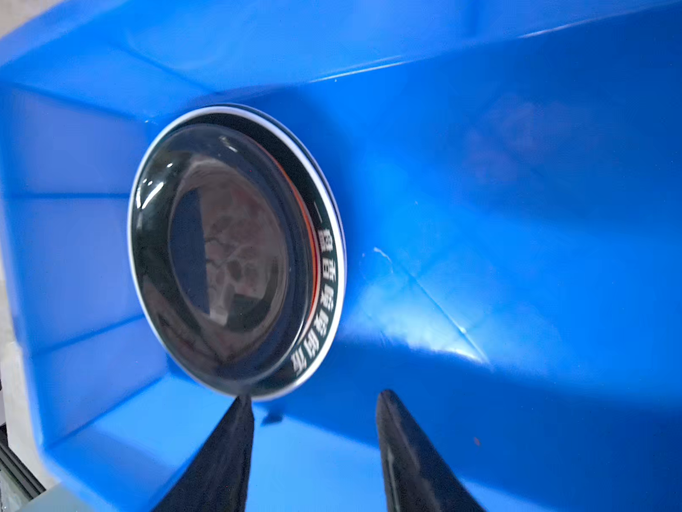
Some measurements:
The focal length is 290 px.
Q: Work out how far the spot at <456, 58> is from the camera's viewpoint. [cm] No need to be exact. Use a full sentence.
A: The camera's distance to the spot at <456, 58> comes out to 14 cm.
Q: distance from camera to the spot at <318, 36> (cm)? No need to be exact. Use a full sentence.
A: The spot at <318, 36> lies at roughly 13 cm from the camera.
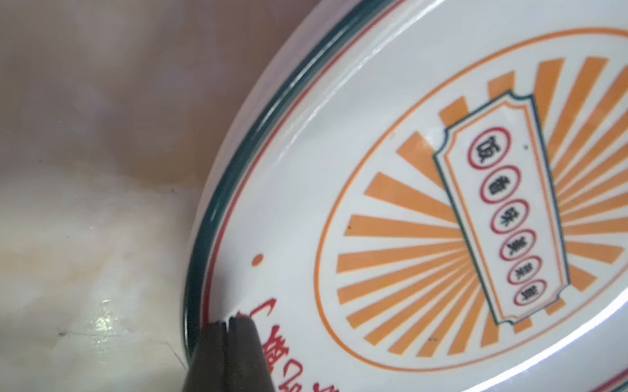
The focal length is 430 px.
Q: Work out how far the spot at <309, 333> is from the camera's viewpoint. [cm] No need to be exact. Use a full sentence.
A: The camera's distance to the spot at <309, 333> comes out to 14 cm.
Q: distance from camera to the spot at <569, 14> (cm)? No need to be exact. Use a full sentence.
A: The spot at <569, 14> lies at roughly 10 cm from the camera.
